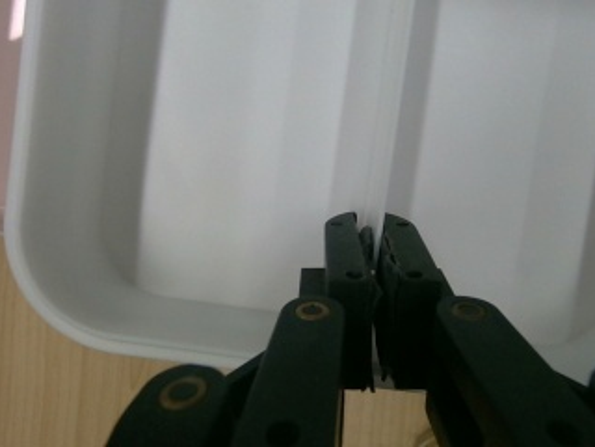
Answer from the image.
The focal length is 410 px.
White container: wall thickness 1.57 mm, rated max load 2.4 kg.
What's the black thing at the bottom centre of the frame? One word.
Gripper

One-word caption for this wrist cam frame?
Empty

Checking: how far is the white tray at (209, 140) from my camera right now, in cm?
approximately 17.1 centimetres

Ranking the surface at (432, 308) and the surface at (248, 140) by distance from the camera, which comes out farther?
the surface at (248, 140)

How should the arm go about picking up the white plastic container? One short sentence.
Pinch it gently by the rim or centre divider and lift slowly so it doesn't flex or tip.

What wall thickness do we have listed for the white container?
It's listed at 1.57 mm.

